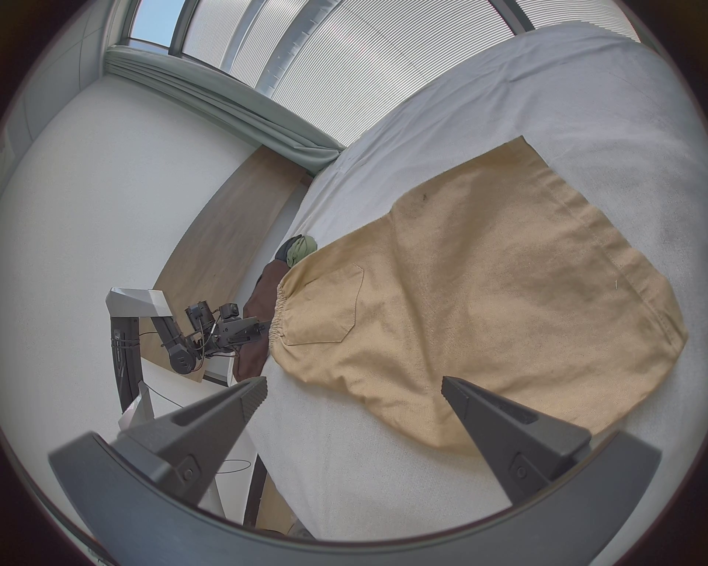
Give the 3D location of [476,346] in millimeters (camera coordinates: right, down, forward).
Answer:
(95, 48, 127)

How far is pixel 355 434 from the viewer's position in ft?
0.548

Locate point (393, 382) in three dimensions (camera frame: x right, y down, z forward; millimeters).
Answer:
(38, 91, 163)

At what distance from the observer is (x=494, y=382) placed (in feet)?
0.342

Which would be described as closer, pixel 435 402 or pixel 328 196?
pixel 435 402

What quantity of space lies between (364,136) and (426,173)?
0.834 m

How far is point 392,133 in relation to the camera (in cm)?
53.6

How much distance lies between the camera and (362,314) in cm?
22.7

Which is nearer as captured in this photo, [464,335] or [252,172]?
[464,335]

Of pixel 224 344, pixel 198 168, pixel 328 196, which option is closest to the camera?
pixel 224 344

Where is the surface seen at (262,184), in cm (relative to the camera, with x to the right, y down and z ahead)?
(-57.7, -63.5, 107.3)

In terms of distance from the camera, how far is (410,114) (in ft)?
1.664

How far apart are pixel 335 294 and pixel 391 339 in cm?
12.7

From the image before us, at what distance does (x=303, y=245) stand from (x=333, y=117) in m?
1.019

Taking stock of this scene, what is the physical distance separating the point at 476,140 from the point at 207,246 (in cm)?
113.0

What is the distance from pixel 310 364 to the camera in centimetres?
24.2

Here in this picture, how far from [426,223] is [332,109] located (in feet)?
4.048

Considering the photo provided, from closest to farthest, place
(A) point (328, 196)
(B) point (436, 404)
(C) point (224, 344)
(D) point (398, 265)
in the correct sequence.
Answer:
(B) point (436, 404)
(D) point (398, 265)
(C) point (224, 344)
(A) point (328, 196)

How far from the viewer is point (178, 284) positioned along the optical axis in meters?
0.725

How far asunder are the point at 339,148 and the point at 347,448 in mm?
1420

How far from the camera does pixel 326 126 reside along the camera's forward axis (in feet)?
3.330

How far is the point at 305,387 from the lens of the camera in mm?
266
